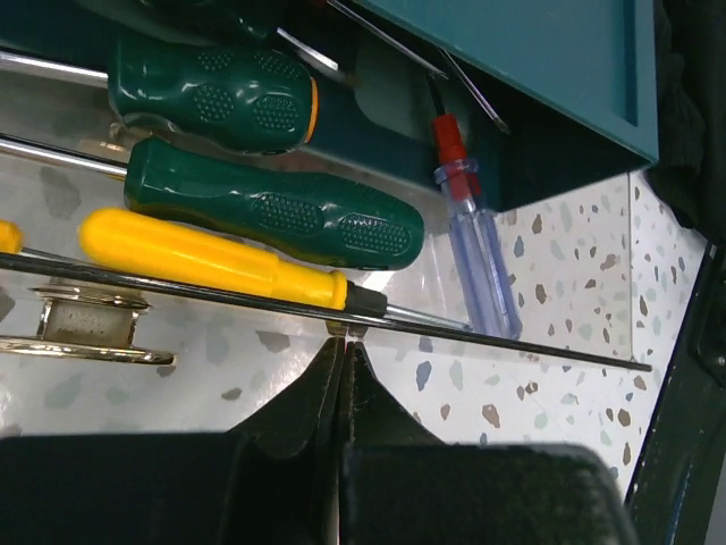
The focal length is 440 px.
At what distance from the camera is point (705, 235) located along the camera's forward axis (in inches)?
19.08

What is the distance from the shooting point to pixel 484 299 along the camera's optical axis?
0.184 metres

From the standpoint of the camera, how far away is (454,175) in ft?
0.625

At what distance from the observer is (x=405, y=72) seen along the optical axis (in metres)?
0.196

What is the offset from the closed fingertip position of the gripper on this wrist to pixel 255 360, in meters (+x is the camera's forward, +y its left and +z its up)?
(0.089, 0.053, -0.021)

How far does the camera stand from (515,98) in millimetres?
200

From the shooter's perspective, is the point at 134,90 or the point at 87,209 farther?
the point at 87,209

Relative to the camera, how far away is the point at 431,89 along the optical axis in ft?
0.644

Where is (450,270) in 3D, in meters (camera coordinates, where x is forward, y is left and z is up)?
(0.313, -0.057, 0.004)

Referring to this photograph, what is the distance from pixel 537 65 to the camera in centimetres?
13.1

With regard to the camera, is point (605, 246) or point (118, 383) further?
point (605, 246)

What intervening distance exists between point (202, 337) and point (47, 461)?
0.671 ft

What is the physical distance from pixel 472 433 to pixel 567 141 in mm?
205

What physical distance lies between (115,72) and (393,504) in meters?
0.139

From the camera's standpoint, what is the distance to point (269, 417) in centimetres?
8.3

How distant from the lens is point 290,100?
140 millimetres

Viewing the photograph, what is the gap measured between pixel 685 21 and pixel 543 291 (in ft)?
1.086

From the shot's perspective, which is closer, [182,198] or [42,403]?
[182,198]

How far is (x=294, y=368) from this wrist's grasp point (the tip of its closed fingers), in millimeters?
109

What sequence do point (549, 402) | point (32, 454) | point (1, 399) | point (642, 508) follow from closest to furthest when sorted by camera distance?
point (32, 454) < point (1, 399) < point (549, 402) < point (642, 508)

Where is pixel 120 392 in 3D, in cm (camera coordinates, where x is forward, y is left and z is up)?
(20.5, 11.7, -5.4)

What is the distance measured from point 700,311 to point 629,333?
0.134m

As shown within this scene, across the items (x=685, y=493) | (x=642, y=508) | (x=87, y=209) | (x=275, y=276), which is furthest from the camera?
(x=685, y=493)

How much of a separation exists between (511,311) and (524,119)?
0.287 feet

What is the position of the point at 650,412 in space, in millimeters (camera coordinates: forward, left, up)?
(409, -262, -128)

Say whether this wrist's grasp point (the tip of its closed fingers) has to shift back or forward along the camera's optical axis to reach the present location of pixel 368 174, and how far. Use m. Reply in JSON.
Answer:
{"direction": "forward", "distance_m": 0.042}

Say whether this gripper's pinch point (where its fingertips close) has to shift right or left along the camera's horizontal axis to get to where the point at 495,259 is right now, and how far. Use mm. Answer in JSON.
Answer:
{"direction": "right", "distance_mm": 61}
